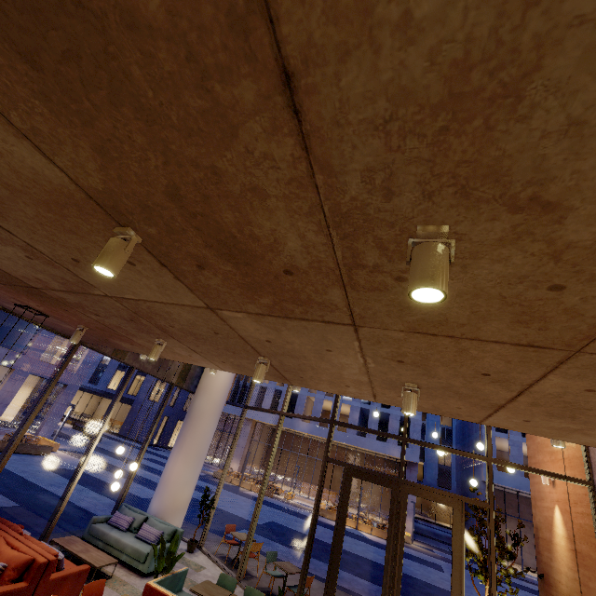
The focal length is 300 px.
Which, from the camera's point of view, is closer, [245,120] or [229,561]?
[245,120]

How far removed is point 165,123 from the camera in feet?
4.16

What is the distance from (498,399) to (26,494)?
16120mm

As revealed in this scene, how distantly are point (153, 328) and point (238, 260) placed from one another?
3.03 metres

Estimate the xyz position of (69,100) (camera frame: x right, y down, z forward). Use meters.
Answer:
(-0.99, -0.86, 1.29)

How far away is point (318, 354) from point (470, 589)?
70.3 feet

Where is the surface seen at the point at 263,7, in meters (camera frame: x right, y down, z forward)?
(-0.10, -0.82, 0.85)

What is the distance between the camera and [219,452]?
134 ft

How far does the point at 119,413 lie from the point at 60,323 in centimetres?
5215

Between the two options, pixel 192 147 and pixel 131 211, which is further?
pixel 131 211

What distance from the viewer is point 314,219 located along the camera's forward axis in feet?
5.07

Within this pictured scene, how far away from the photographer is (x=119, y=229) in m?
2.10

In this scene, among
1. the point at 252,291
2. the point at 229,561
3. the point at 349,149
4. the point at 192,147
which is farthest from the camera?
the point at 229,561

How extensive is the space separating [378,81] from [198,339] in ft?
13.2

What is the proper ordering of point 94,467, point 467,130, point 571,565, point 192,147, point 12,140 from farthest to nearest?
point 94,467 → point 571,565 → point 12,140 → point 192,147 → point 467,130

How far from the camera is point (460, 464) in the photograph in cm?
3619

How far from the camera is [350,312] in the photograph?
2357 mm

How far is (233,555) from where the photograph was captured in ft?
33.3

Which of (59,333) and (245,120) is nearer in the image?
(245,120)

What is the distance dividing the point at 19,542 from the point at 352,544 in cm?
1867

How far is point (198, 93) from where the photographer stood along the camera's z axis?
3.66 ft

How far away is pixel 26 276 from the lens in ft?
12.4

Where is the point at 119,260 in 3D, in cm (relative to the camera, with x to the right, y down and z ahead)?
(-121, -26, 203)
